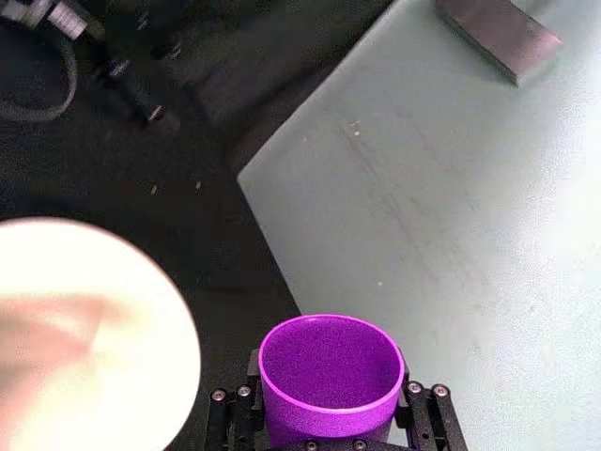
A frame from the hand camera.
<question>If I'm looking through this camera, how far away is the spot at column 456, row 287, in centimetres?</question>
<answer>Around 69.7 cm.</answer>
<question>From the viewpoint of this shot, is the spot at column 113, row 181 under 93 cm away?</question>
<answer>yep</answer>
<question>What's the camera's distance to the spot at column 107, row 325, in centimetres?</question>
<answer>I'd say 23.8 cm.</answer>
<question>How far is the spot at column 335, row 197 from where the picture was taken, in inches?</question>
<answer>I'd say 34.2 in.</answer>
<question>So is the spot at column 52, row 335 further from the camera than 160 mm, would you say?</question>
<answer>yep</answer>
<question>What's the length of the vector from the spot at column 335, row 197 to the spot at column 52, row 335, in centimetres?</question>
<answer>About 70.0 cm apart.</answer>
